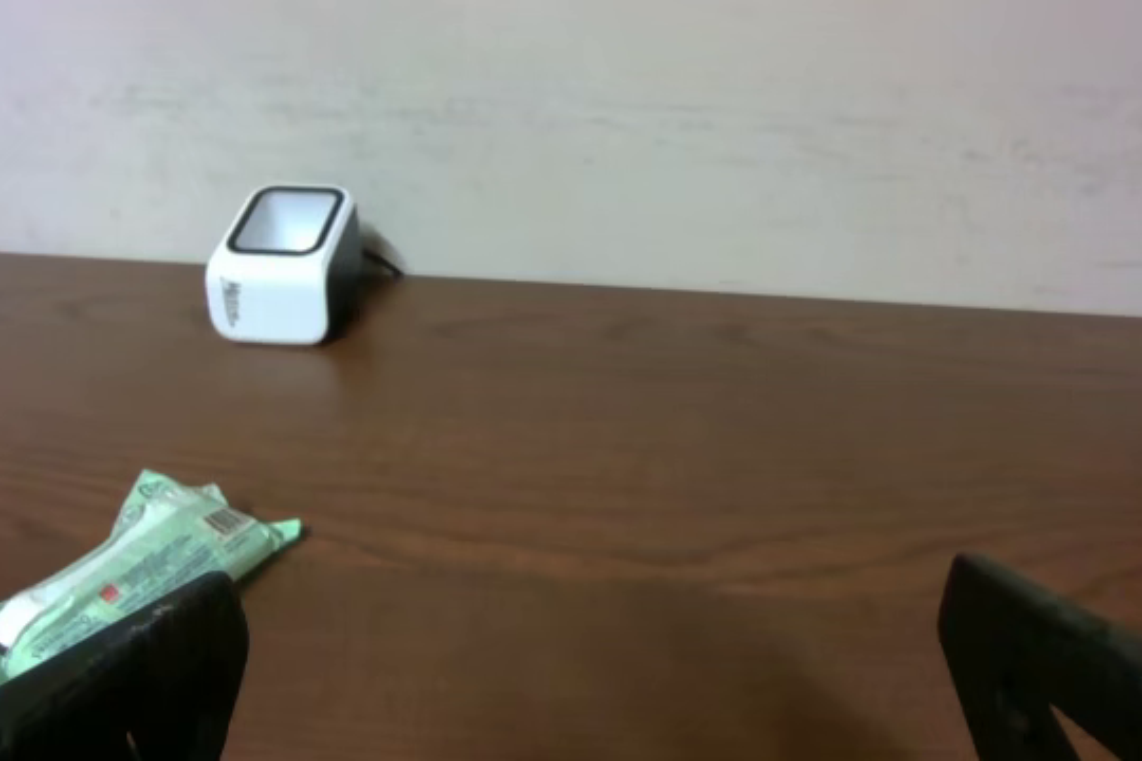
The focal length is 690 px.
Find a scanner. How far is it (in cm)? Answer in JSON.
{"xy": [282, 265], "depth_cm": 47.4}
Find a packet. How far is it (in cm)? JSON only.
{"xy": [108, 582], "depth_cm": 27.0}
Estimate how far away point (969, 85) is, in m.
0.502
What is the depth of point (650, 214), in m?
0.570
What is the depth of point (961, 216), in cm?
55.0
